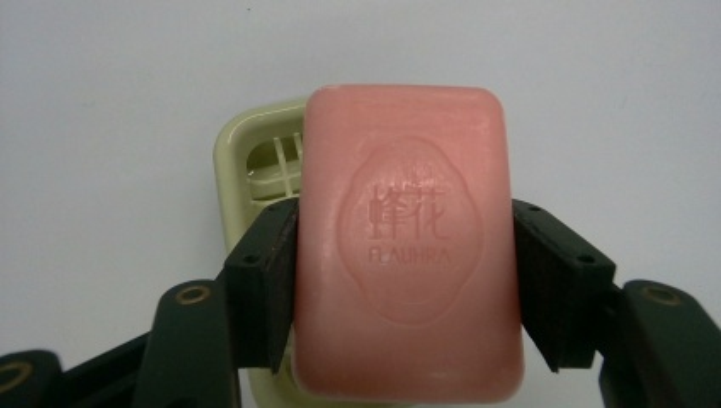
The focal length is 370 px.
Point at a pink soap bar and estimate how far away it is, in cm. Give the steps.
Position in the image: (408, 318)
Edges: (297, 241), (512, 246)
Span in pixels = sqrt((512 - 297)^2 + (246 - 241)^2) = 215 px
Real span ≈ 4.9 cm
Depth = focal length * real span / span in pixels = 370 * 4.9 / 215 = 8.4 cm
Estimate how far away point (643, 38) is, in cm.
21.2
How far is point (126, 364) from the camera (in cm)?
6.3
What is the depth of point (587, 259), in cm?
7.1
